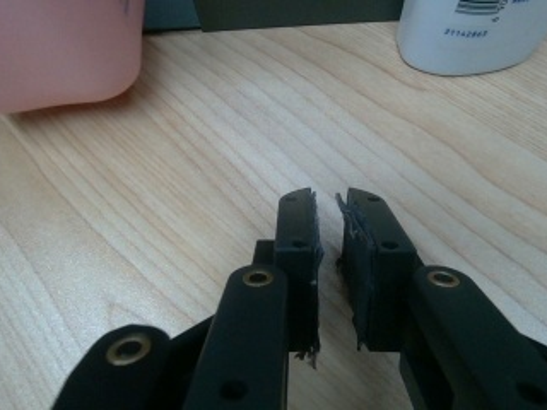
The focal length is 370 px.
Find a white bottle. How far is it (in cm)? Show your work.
Location: (464, 38)
Edge pixels: (397, 37), (542, 37)
Span in the image = 542 - 397 = 145 px
Actual span ≈ 5.1 cm
Depth = focal length × actual span / span in the image = 370 × 5.1 / 145 = 13.0 cm
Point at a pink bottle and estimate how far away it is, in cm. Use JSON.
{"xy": [26, 55], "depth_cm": 11.3}
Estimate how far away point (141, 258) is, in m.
0.12
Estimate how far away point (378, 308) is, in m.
0.07
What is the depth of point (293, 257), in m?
0.07
